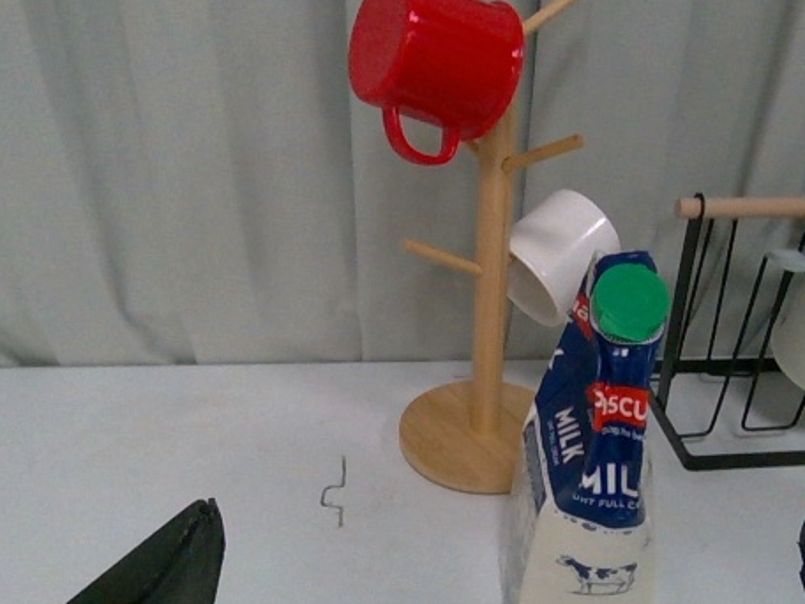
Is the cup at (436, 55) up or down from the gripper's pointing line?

up

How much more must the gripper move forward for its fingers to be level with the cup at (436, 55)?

0.287 m

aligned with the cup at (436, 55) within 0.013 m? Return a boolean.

false

